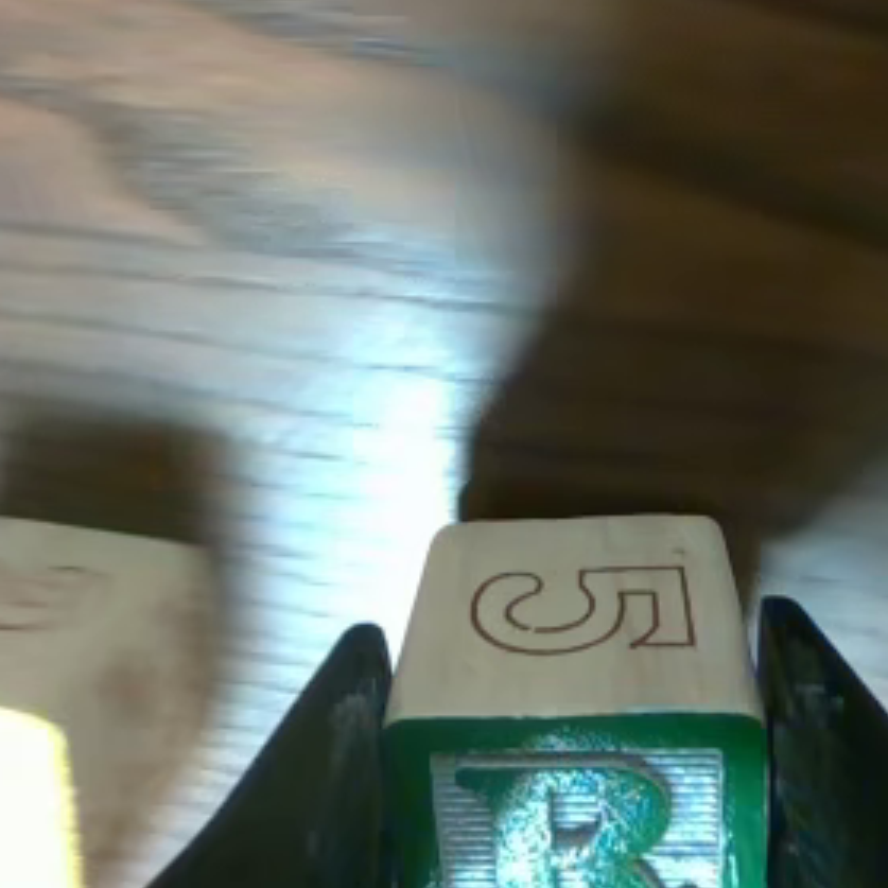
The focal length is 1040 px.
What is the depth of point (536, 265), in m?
0.102
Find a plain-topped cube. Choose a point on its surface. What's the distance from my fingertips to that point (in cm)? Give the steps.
Where the fingertips would meet: pixel (544, 708), depth ≈ 9.5 cm
Plain-topped cube: pixel (574, 711), depth ≈ 7.6 cm
Ahead = object depth − fingertip depth = 7.6 − 9.5 = -1.9 cm
Right of the fingertips ≈ 0.2 cm
Down from the fingertips ≈ -0.6 cm
Distance = √(ahead² + right² + down²) = √((-1.9)² + 0.2² + (-0.6)²) = 2.0 cm
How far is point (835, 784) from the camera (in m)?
0.064
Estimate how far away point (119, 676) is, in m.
0.103
